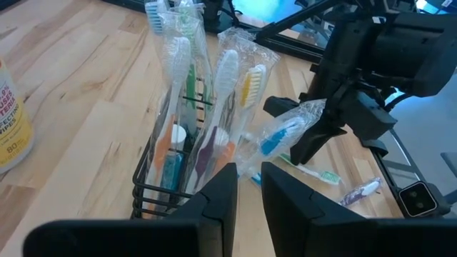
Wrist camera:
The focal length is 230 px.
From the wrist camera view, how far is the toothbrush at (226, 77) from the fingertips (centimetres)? 7.1 cm
